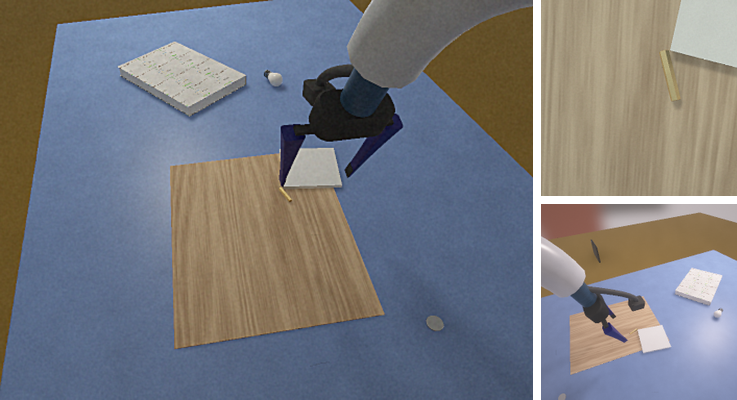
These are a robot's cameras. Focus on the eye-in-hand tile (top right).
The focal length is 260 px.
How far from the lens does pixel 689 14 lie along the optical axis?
0.514ft

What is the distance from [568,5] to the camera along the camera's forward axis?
0.191 m

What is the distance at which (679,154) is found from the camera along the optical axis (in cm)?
17.3

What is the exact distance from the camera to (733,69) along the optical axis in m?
0.155

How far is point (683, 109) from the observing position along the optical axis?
169 millimetres

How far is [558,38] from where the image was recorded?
0.196 meters

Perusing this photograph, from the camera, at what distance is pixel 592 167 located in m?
0.197

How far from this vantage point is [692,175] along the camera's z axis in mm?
171

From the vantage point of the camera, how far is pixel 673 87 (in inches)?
6.48
